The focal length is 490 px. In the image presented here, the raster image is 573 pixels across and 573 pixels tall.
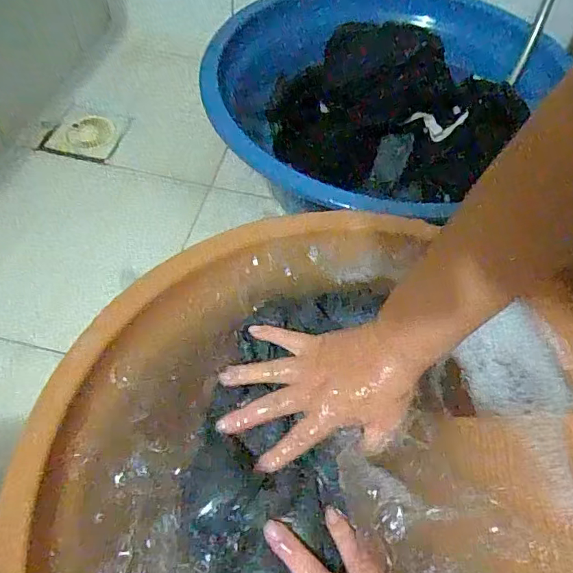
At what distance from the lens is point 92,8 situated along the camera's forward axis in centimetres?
82.8

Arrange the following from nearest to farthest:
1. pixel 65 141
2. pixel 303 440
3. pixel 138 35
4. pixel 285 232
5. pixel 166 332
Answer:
pixel 303 440, pixel 166 332, pixel 285 232, pixel 65 141, pixel 138 35

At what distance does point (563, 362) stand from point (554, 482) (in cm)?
10.6

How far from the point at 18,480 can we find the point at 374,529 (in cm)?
25.2

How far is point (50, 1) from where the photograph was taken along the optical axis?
2.634 feet

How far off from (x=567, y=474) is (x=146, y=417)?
326mm

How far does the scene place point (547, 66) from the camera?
67.7 centimetres

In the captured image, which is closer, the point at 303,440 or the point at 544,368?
the point at 303,440

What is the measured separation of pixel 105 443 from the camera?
368mm

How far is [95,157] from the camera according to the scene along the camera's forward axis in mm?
742

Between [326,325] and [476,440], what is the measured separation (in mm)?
156

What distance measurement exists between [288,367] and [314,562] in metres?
0.139

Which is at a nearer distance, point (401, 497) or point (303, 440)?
point (401, 497)

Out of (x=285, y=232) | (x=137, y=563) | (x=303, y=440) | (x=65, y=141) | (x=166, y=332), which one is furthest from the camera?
(x=65, y=141)

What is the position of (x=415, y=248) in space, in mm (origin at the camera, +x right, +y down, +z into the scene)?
(124, -36, 471)

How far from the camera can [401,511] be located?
0.323 metres

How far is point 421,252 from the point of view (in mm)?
470

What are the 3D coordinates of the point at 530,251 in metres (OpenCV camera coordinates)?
(0.231, -0.033, 0.467)

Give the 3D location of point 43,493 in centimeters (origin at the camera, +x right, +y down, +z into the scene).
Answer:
(-17.1, 14.6, 34.3)

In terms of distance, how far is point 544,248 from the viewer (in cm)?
46.5

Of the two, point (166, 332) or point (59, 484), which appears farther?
point (166, 332)

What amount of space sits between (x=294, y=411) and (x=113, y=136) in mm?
574

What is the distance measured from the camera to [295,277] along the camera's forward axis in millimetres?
466
